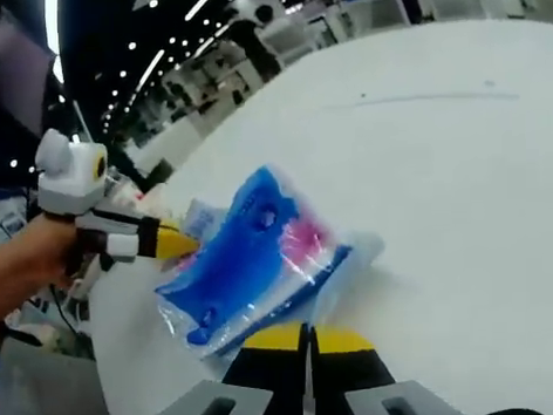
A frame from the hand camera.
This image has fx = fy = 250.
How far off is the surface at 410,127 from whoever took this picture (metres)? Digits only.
0.23
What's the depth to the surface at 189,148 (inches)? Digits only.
80
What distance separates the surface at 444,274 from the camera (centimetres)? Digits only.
12
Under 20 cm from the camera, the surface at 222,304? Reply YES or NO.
YES
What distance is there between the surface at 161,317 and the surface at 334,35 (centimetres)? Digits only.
385
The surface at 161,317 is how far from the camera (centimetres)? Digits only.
25
